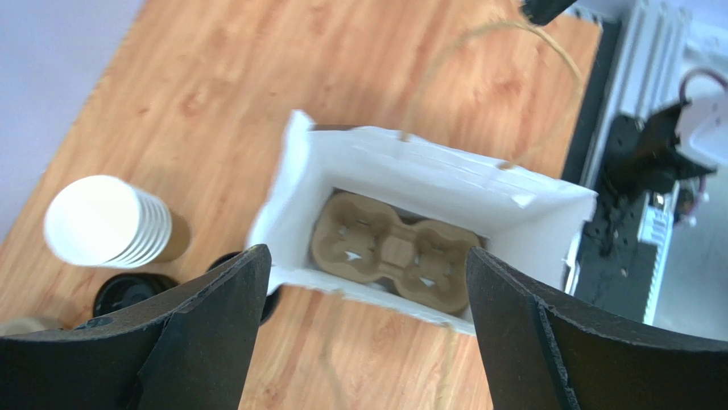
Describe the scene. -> An open white bag with tan handles sits on a wooden table, with a brown molded pulp cup carrier inside it. To its left are a stack of white round items and some round black items. Metal rails and cables are visible at the right, and two dark gripper fingers reach in from the bottom.
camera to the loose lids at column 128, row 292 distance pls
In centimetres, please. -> 44.9
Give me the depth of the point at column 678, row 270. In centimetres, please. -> 50.6
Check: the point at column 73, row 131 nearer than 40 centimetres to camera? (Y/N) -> N.
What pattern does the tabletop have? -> Wood grain
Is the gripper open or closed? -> Open
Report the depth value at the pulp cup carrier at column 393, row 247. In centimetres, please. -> 46.7
